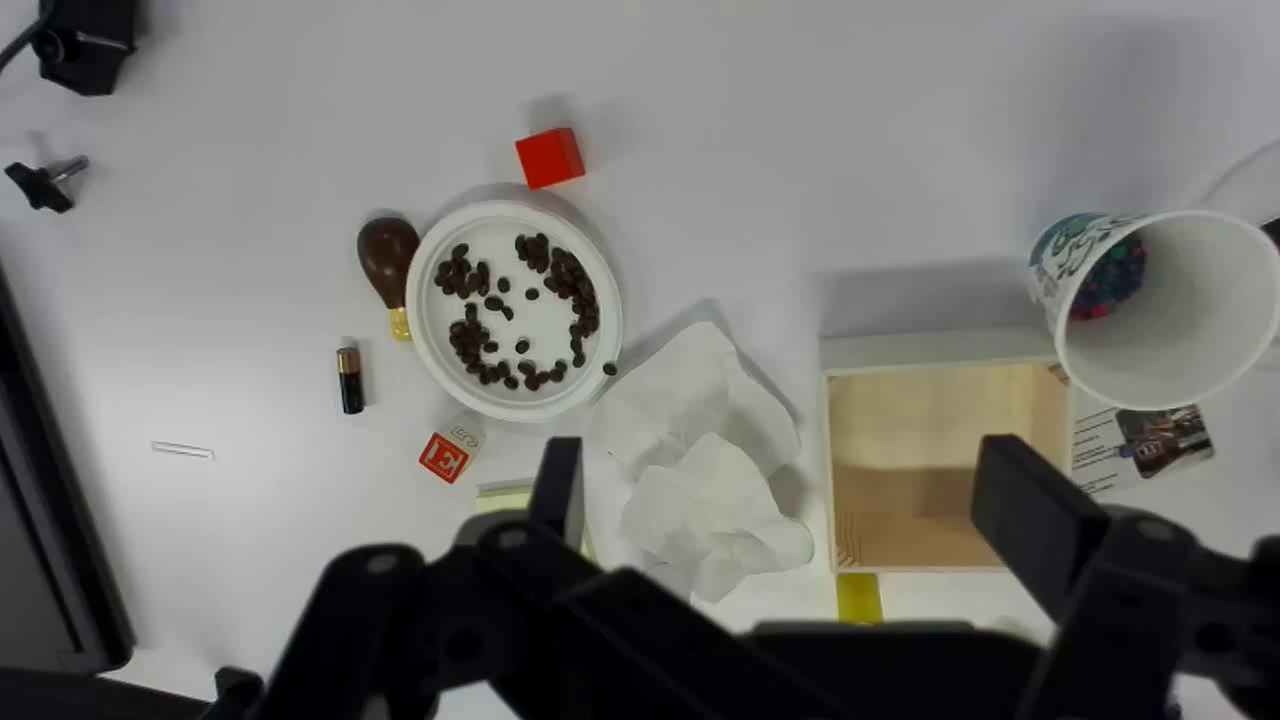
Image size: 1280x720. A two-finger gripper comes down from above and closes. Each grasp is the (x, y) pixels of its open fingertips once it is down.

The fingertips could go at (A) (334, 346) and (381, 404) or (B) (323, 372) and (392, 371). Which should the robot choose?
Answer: B

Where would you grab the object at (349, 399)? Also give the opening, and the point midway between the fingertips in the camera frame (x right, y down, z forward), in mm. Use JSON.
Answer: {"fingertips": [[326, 378], [390, 372]], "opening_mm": 53, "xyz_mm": [-206, 8, 529]}

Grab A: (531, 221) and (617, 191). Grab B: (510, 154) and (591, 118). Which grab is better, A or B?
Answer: B

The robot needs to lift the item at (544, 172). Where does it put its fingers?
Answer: [[498, 140], [618, 174]]

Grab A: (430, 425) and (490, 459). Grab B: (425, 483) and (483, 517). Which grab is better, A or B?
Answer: A

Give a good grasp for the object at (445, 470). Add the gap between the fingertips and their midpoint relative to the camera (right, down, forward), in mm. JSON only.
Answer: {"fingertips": [[429, 422], [489, 463]], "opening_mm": 52, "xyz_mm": [-133, 57, 526]}

